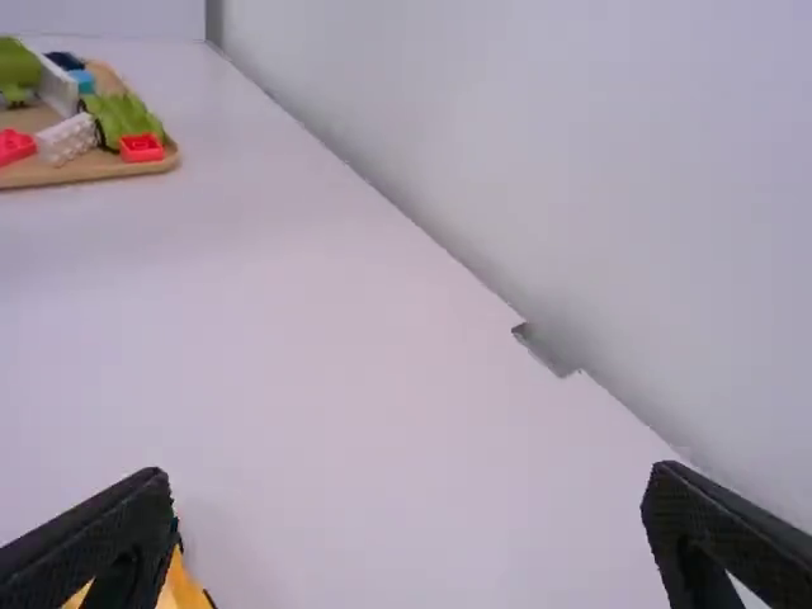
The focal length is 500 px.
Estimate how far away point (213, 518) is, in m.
0.270
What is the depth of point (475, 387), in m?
0.394
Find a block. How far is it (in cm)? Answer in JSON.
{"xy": [66, 140], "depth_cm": 46.0}
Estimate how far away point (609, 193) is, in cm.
41.0
